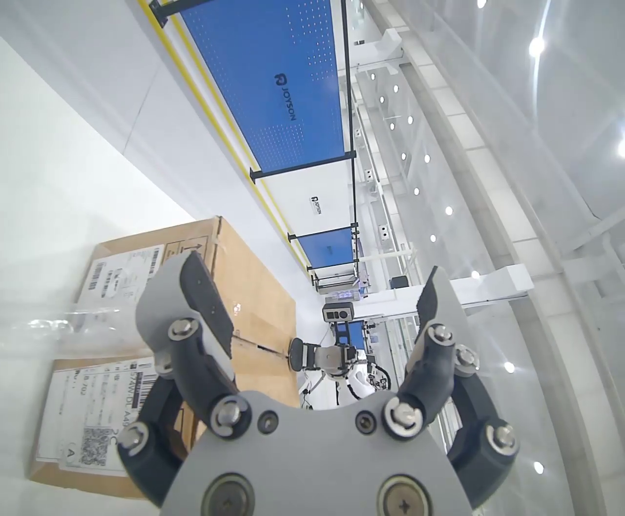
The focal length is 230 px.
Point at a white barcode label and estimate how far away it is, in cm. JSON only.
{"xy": [100, 266], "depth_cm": 24.9}
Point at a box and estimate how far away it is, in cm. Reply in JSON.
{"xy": [261, 311], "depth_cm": 32.1}
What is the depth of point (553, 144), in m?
3.982
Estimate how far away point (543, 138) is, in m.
4.161
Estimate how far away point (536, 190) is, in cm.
450.7
